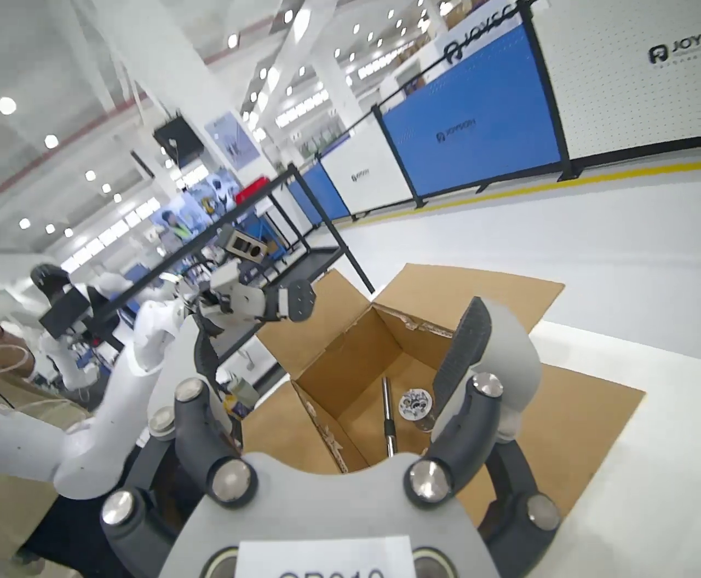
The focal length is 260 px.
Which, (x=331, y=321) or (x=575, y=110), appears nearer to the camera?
(x=331, y=321)

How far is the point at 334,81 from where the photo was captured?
187.28 inches

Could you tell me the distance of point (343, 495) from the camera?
5.7 centimetres

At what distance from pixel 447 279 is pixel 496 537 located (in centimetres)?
41.8

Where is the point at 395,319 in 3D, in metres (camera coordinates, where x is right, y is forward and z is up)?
(0.101, 0.513, -0.066)

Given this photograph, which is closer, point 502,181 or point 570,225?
point 570,225

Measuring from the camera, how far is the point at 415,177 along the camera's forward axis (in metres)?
2.76

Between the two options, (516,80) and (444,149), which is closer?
(516,80)

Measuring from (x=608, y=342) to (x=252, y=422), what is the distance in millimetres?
590

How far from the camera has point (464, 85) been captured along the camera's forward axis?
189.5cm

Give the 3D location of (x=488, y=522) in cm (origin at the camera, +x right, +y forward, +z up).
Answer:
(4.0, 6.9, -6.5)

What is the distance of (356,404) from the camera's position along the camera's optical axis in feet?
1.86

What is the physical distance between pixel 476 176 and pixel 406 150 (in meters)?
0.74

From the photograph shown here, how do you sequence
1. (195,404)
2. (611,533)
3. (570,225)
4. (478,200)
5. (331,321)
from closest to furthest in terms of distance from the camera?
(195,404), (611,533), (331,321), (570,225), (478,200)

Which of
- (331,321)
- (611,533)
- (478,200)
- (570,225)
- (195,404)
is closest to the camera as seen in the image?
(195,404)

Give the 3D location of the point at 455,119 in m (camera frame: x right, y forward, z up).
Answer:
(0.931, 2.107, 1.382)

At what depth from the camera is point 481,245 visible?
5.891 ft

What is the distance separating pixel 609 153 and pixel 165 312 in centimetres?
252.6

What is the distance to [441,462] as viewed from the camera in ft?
0.20

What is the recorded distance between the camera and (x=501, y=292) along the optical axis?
360 mm

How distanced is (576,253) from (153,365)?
5.762ft

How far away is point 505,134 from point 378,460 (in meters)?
2.41

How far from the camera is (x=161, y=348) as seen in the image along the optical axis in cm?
37.6
